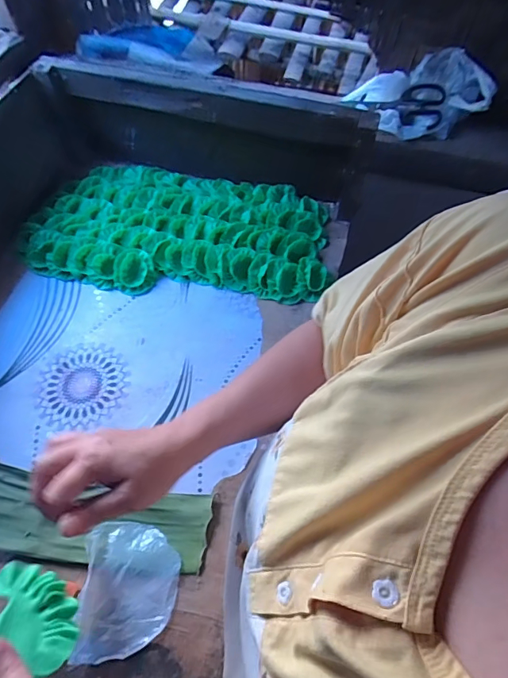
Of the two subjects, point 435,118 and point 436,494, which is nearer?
point 436,494

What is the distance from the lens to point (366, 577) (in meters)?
0.221

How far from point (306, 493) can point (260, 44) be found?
82.4cm

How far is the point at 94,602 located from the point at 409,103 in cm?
83.7

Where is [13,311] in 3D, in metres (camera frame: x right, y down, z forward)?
(-0.371, -0.042, 0.688)

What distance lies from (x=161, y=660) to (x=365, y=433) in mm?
394

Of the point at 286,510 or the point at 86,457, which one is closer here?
the point at 286,510

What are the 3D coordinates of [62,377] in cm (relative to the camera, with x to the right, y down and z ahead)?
(-27.3, 5.5, 63.5)

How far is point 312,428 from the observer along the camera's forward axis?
30.1cm

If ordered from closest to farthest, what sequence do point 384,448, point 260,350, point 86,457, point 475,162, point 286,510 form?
point 384,448
point 286,510
point 86,457
point 260,350
point 475,162

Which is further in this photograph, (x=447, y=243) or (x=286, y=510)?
(x=286, y=510)

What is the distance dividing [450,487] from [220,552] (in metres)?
0.385

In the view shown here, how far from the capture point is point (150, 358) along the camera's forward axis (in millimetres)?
649

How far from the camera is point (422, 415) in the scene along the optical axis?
0.234m

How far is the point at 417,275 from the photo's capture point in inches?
10.44

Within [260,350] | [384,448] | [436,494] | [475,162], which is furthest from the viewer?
[475,162]

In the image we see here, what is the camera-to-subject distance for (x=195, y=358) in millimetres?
653

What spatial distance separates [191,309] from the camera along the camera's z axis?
0.694 meters

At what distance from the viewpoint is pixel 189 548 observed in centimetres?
52.5

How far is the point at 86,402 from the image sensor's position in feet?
2.021

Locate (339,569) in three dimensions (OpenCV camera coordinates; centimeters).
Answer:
(4.4, 11.9, 22.9)

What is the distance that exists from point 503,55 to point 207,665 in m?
0.870

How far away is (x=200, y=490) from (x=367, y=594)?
36.9 centimetres
